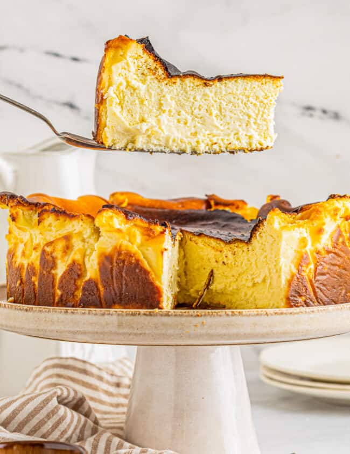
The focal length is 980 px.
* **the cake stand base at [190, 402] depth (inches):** 23.5
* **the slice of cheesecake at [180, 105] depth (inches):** 24.2
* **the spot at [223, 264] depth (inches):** 23.4
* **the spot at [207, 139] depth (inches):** 24.6
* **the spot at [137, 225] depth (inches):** 21.7
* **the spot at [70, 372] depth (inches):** 27.7
